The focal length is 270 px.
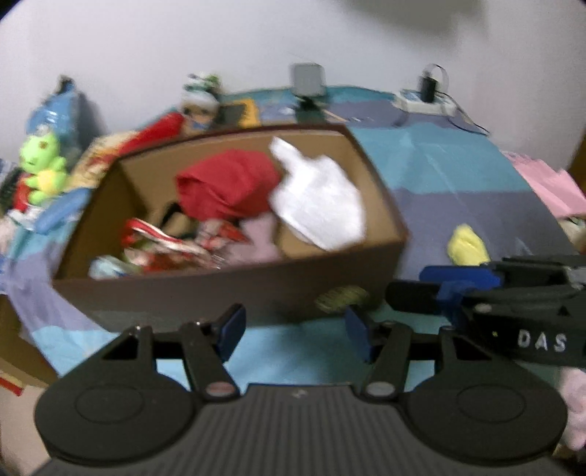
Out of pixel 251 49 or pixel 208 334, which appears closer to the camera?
pixel 208 334

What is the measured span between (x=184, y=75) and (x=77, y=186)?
0.368m

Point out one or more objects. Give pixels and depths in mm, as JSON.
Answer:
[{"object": "white cloth", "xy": [322, 205], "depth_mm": 283}, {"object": "blue-and-purple striped bedspread", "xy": [458, 172], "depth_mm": 423}, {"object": "brown cardboard box", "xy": [227, 289], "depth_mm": 194}, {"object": "red cloth", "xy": [227, 187], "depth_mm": 255}]

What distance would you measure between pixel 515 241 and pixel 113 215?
0.562 m

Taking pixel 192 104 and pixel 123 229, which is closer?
pixel 123 229

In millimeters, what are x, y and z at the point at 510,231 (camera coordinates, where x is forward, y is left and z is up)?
(329, -327, 18)

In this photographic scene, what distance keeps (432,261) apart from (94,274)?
356mm

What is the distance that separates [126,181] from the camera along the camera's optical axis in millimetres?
313

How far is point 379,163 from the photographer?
1.421 feet

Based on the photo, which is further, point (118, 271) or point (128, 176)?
point (128, 176)

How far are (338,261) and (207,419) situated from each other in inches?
5.97

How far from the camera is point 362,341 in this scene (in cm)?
10.3

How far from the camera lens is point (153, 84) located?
53.7 cm

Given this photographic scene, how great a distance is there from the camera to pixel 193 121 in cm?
55.5

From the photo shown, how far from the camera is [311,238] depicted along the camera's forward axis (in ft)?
0.941

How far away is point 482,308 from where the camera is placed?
8.4 cm

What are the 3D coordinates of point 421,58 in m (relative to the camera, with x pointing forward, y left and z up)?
(0.550, -0.325, 0.492)

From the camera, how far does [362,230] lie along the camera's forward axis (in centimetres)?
28.9
